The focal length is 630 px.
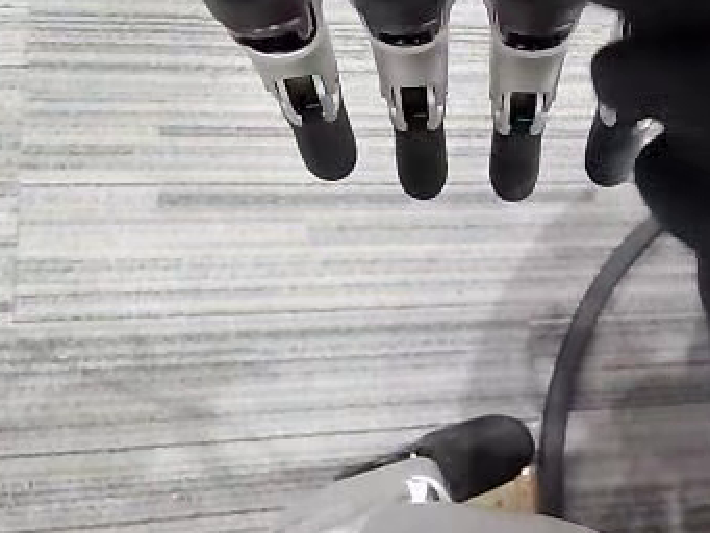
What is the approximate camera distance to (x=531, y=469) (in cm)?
53.9

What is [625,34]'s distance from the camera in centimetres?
6.3

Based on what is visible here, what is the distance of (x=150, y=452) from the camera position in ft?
1.92

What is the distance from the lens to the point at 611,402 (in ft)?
1.82

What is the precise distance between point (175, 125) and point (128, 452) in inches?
11.95

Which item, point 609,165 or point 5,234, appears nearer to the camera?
point 609,165

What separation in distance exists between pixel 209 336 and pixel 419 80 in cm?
47.5

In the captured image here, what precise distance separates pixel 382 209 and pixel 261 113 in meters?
0.15

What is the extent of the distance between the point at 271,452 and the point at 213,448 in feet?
0.17

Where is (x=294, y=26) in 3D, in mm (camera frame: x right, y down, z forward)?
(-11, -47, 136)

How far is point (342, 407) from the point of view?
57.7cm

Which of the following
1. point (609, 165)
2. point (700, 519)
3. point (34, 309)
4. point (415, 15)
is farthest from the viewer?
point (34, 309)

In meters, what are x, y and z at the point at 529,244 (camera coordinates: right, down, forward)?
(0.169, -0.022, 0.600)

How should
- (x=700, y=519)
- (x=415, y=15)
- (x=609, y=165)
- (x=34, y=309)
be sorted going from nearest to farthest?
1. (x=415, y=15)
2. (x=609, y=165)
3. (x=700, y=519)
4. (x=34, y=309)

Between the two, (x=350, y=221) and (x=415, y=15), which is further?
(x=350, y=221)

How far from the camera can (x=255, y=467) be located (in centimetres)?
57.2

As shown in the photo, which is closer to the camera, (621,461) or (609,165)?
(609,165)

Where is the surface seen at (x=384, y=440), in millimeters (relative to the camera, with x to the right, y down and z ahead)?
(26, 158, 565)

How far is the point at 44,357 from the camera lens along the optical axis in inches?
24.24

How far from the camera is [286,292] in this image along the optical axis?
610mm

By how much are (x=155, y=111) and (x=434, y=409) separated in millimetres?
383

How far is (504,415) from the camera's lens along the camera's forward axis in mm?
561

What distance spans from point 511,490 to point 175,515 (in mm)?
293
